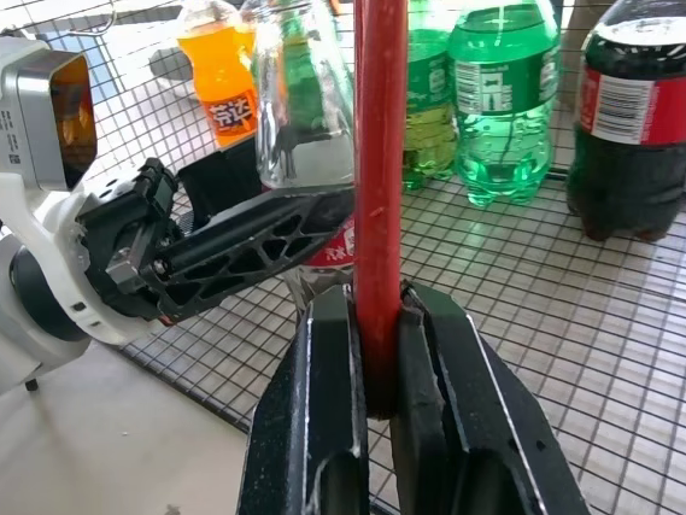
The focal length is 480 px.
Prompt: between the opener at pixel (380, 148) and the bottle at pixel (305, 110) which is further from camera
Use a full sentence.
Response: For the opener at pixel (380, 148) versus the bottle at pixel (305, 110), the deeper object is the bottle.

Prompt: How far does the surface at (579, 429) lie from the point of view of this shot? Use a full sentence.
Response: The camera is separated from the surface at (579, 429) by 201 millimetres.

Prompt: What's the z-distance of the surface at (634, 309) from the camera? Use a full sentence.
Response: Along the camera's viewing axis, the surface at (634, 309) is 243 millimetres out.

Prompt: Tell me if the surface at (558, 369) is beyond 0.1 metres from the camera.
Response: yes

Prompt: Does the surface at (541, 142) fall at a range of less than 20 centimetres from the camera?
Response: no

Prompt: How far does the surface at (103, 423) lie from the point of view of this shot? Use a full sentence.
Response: Relative to the camera, the surface at (103, 423) sits at a depth of 242 millimetres.

